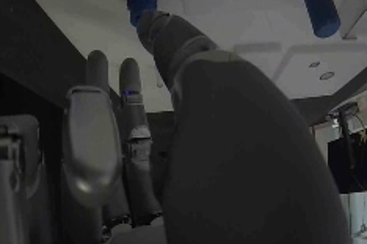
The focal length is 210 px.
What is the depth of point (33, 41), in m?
0.188
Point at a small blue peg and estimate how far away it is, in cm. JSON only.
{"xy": [141, 0], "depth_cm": 13.1}
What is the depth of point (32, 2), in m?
0.144
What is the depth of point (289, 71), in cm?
23.3
